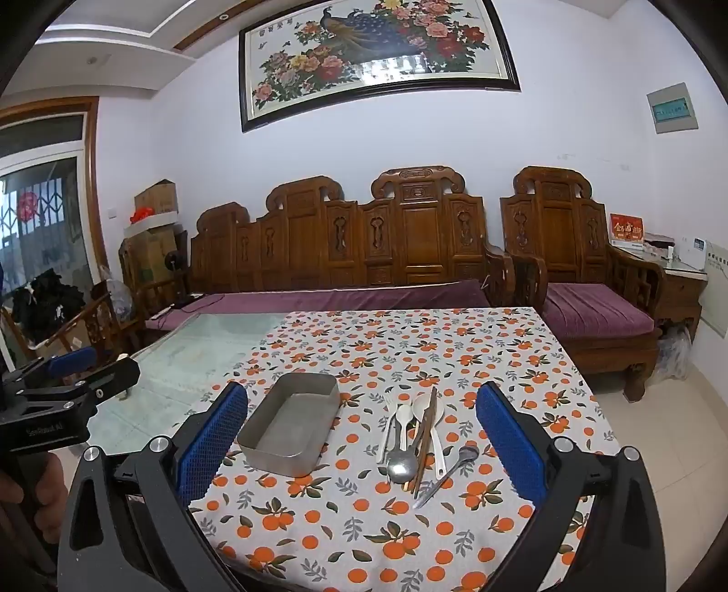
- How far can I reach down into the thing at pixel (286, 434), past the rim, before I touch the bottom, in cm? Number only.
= 4.8
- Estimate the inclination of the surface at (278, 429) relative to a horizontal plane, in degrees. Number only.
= 1
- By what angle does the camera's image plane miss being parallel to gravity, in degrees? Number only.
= 19
